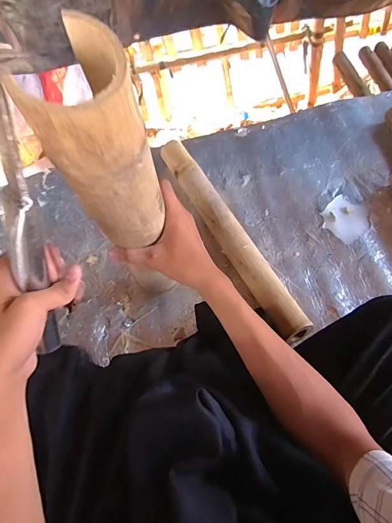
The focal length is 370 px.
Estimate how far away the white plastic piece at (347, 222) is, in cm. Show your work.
Opposite edges: (327, 204), (365, 232)
Actual size ~ 10.1 cm
Size in the image = sqrt((365 - 327)**2 + (232 - 204)**2) = 47 px
Depth = focal length * actual size / size in the image = 370 * 10.1 / 47 = 79.5 cm
